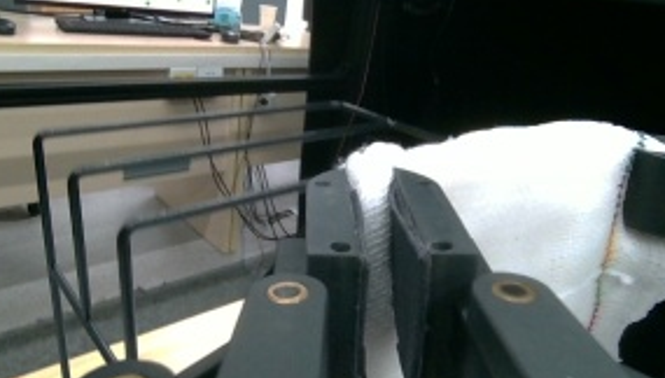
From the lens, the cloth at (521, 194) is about 133 millimetres away.
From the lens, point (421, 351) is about 81 millimetres away.
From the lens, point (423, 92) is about 1494 millimetres away.
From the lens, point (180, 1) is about 1659 millimetres away.
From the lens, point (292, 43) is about 1701 millimetres away.
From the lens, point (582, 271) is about 153 millimetres away.
